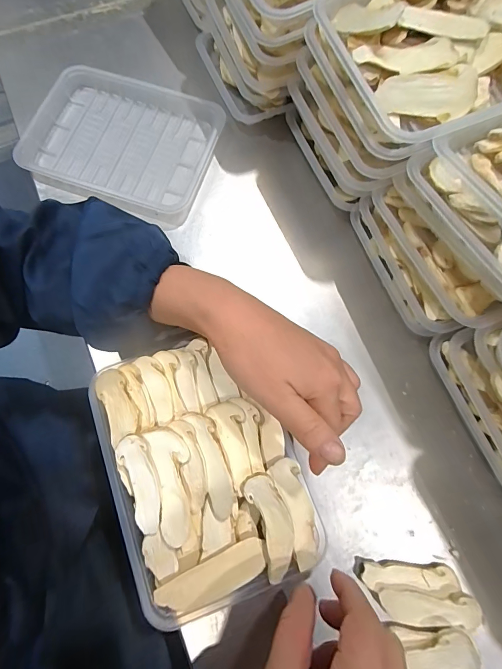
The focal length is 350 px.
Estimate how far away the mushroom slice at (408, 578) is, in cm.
25.8
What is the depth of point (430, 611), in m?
0.25
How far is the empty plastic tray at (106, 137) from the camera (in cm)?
36.4
